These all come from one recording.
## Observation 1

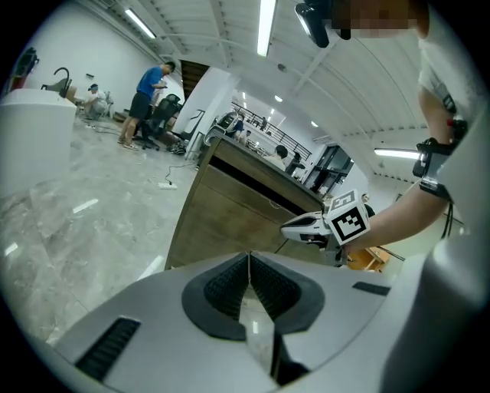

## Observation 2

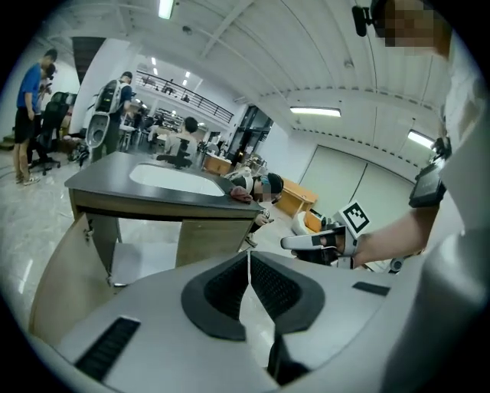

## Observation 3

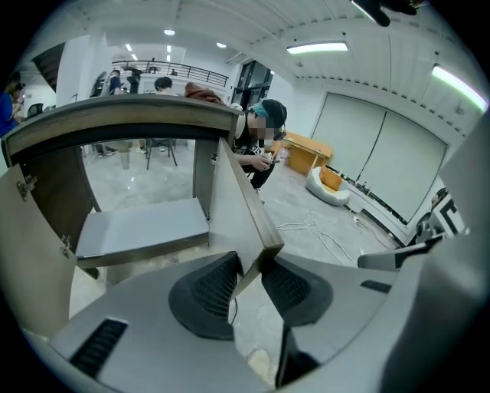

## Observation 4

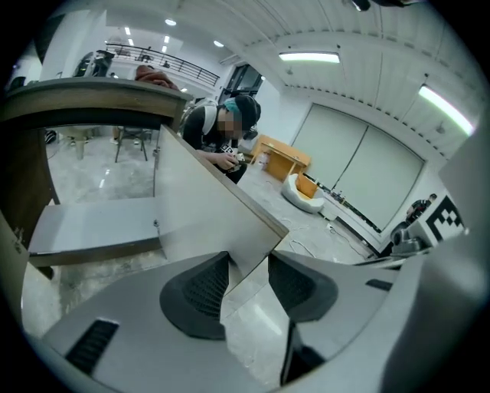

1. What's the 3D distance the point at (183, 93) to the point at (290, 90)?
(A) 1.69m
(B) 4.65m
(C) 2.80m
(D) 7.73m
B
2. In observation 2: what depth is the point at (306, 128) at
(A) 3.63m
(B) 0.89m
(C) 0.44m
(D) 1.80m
A
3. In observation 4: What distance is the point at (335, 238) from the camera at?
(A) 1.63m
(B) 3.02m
A
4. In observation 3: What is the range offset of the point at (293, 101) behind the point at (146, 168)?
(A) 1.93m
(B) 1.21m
A
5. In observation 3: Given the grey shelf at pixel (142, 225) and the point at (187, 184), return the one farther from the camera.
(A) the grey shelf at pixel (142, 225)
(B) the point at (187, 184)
B
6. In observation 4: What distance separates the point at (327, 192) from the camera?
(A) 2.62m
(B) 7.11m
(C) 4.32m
A
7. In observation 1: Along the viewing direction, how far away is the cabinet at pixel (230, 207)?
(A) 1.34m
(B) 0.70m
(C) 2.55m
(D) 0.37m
D
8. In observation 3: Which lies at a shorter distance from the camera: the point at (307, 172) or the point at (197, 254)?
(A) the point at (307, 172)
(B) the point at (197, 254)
B
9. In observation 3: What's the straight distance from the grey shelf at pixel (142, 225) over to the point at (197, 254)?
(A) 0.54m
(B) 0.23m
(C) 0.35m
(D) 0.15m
C
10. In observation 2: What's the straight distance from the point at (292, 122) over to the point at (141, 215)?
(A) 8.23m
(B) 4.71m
B
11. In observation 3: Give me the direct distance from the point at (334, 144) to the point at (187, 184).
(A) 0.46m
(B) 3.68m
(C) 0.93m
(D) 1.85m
B
